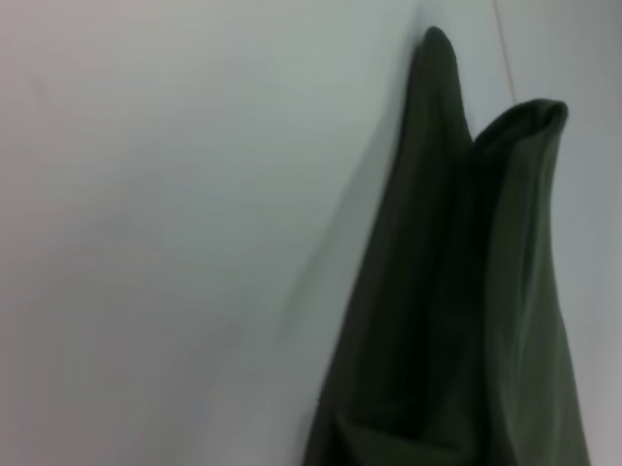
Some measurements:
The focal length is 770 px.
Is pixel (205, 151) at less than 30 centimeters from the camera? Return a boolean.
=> true
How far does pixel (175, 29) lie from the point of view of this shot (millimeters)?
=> Approximately 140 millimeters.
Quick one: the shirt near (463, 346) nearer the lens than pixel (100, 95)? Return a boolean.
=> false
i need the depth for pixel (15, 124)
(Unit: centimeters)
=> 10.7 centimeters from the camera.
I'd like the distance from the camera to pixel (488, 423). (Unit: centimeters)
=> That's 19.2 centimeters.
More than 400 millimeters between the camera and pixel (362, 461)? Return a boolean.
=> false
